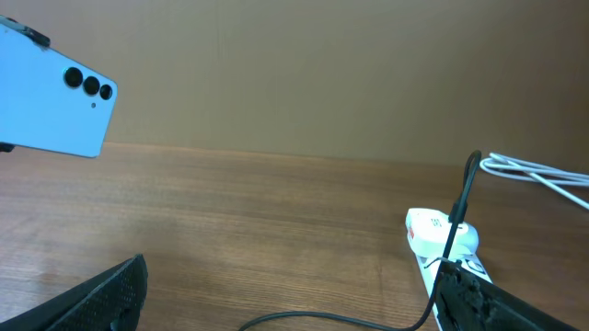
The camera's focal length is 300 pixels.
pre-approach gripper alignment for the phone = 0.167 m left, 0.028 m up.
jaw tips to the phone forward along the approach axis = 0.138 m.
